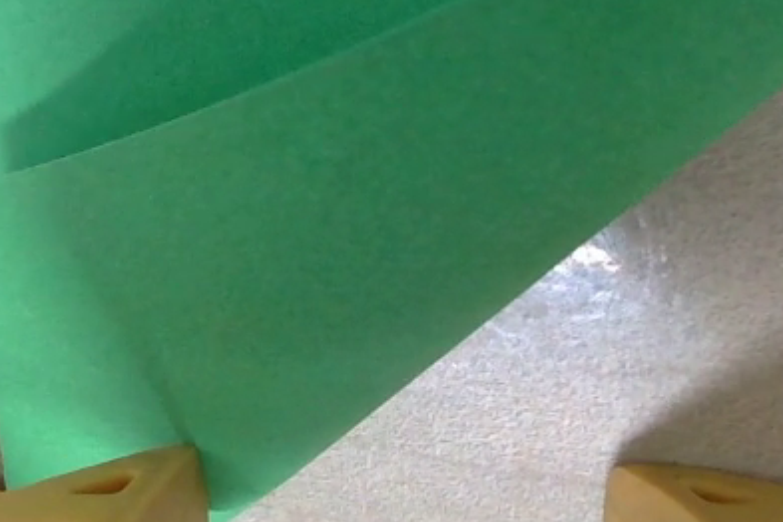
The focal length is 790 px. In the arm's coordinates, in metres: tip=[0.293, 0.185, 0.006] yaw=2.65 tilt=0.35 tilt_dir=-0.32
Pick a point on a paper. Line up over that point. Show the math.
Paper: pixel (379, 124)
Going straight down, the gripper lands at: (423, 473)
Offset right in the image ≈ -0.002 m
Offset up in the image ≈ 0.049 m
Image right, in the arm's axes = (cos(yaw), sin(yaw)) = (cos(2.65), sin(2.65)) = (-0.882, 0.472)
Image up, in the arm's axes = (-sin(yaw), cos(yaw)) = (-0.472, -0.882)
Move = offset right * image right + offset up * image up = -0.002 * (-0.882, 0.472) + 0.049 * (-0.472, -0.882) = (-0.021, -0.044) m
Target = tip + move = (0.293, 0.185) + (-0.021, -0.044) = (0.272, 0.141) m
Distance to move = sqrt((-0.021)^2 + (-0.044)^2) = 0.049 m
Already lined up (within 0.02 m)? 0.049 >= 0.02, so no
